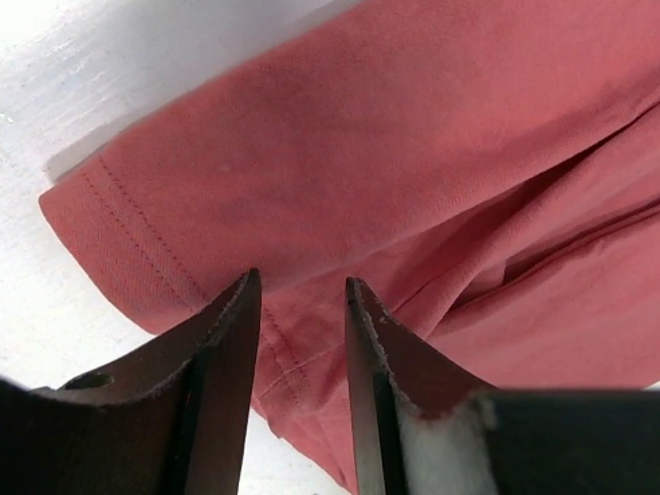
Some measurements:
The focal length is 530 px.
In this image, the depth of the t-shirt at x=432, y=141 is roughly 16 centimetres.
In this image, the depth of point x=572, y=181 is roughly 17 centimetres.
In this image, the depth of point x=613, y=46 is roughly 16 centimetres.
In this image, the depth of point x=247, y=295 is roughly 13 centimetres.
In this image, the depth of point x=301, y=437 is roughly 24 centimetres.
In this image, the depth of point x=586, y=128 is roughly 17 centimetres.
